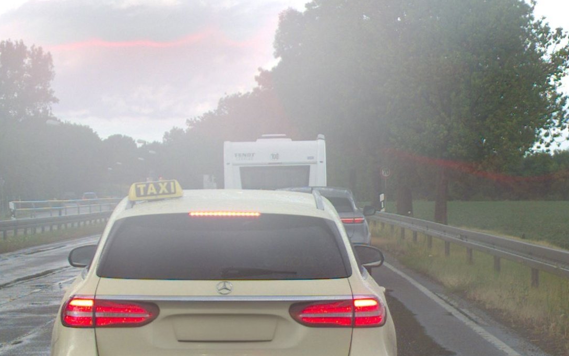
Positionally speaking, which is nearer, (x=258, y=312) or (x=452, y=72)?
(x=258, y=312)

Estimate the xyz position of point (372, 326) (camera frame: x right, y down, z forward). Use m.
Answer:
(0.43, 0.72, 8.74)

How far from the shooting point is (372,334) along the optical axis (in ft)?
28.7

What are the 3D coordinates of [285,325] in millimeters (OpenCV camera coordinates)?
(6, 720, 8801)

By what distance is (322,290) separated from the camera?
345 inches

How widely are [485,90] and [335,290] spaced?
64729 millimetres

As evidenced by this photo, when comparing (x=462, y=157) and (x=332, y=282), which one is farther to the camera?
(x=462, y=157)

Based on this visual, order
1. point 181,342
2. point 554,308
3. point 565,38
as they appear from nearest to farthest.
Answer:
point 181,342 → point 554,308 → point 565,38

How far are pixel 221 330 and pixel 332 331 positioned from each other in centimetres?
55

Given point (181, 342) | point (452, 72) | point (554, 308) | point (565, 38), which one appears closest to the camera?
point (181, 342)

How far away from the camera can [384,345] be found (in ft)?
28.7

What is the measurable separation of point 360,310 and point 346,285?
0.21 metres

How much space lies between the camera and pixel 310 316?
8.73m

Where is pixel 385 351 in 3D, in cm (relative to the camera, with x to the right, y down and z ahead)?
(49, 84, 875)

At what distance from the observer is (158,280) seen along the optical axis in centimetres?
874

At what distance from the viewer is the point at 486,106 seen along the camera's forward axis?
67.7 meters

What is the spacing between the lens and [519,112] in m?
67.0

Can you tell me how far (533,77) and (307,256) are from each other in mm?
60046

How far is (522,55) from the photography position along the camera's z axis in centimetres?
7139

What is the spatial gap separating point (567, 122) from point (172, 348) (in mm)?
59134

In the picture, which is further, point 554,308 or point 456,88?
point 456,88

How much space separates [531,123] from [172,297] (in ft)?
186

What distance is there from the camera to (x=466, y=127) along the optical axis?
69.7 metres
